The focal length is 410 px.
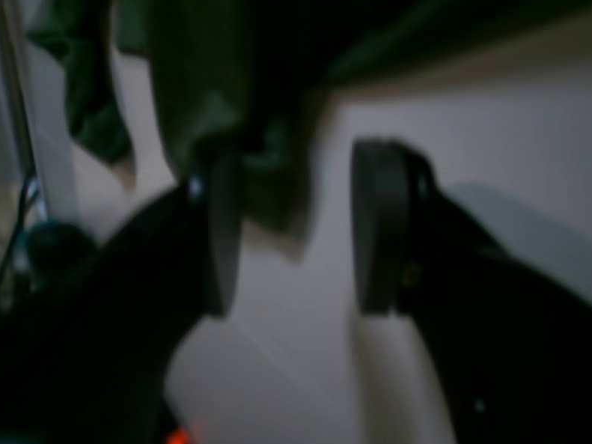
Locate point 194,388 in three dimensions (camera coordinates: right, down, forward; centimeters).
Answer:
(-7.8, 12.9, 32.2)

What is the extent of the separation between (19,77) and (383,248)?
1.663ft

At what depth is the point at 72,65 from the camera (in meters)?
0.267

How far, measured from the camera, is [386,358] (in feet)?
0.540

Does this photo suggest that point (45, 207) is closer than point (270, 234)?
No

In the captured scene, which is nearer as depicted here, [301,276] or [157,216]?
[157,216]

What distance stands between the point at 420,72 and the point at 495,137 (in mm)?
30

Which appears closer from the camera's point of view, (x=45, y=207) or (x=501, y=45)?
(x=501, y=45)

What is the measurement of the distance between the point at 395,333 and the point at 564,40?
0.111 m

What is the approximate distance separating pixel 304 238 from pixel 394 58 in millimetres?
88

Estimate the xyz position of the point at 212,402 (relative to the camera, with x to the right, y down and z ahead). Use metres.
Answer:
(-0.060, 0.132, 0.304)

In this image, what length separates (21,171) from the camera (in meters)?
0.494

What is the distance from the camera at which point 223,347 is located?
0.269 metres

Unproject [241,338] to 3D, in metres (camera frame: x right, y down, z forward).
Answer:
(-0.032, 0.070, 0.248)

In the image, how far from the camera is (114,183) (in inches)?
13.04

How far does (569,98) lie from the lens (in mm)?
97

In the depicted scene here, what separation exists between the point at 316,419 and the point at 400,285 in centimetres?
15.4

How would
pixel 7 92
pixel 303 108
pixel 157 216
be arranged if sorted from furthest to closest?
pixel 7 92
pixel 303 108
pixel 157 216

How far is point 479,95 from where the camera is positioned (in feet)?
0.368

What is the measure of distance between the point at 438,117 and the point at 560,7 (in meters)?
0.041

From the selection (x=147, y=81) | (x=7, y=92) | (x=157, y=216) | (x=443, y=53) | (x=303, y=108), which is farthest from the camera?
(x=7, y=92)

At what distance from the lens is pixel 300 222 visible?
0.595 ft

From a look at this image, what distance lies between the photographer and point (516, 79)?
0.104 m
